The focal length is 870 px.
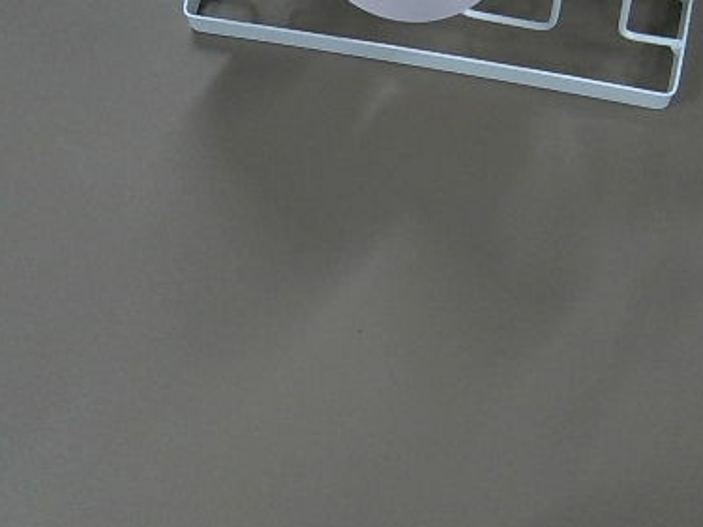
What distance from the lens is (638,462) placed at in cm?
35.4

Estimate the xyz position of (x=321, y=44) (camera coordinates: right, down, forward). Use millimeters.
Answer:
(-14, -103, 406)

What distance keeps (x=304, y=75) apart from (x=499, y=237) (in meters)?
0.119

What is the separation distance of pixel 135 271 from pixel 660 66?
0.833ft

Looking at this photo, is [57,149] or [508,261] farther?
[57,149]

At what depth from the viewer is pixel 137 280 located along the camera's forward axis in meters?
0.391

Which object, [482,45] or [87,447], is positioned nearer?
[87,447]

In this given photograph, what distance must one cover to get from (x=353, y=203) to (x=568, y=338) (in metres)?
0.109

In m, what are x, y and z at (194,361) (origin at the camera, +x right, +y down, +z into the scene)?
(-0.068, 0.042, 0.380)

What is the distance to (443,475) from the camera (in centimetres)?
36.0

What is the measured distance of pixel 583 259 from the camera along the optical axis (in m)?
0.375

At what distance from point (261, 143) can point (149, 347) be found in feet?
0.345

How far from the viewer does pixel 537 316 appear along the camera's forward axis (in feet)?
1.218

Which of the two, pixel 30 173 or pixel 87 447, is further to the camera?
pixel 30 173

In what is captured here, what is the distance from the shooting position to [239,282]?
1.269 feet

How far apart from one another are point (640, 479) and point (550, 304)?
3.02 inches

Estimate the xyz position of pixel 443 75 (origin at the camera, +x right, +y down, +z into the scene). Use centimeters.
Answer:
(4.3, -8.7, 40.1)

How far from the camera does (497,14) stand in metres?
0.405

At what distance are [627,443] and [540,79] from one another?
160mm

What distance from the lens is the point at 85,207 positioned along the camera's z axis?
1.319 ft

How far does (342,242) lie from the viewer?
1.269 feet
